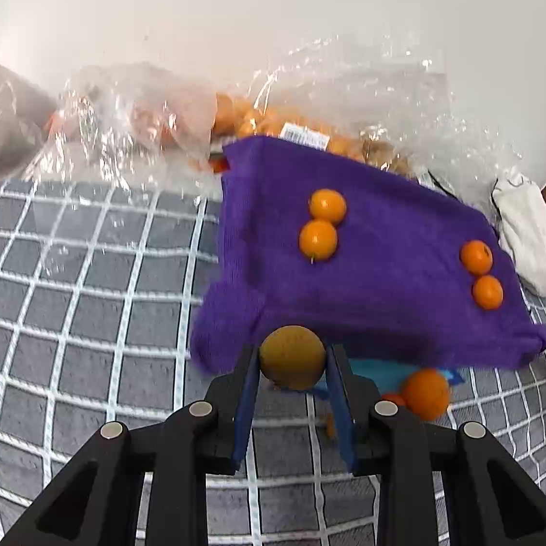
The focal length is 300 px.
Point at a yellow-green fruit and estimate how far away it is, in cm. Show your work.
Position in the image: (292, 356)
Endpoints: (292, 325), (292, 389)
Size in the image = 389 − 325 = 64 px
Actual size ≈ 2.6 cm
Distance from the camera = focal length × actual size / size in the image = 300 × 2.6 / 64 = 12.2 cm
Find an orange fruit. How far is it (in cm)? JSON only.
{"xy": [426, 389], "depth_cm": 18.6}
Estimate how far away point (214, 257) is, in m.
0.219
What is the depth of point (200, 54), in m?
0.309
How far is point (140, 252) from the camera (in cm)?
20.6
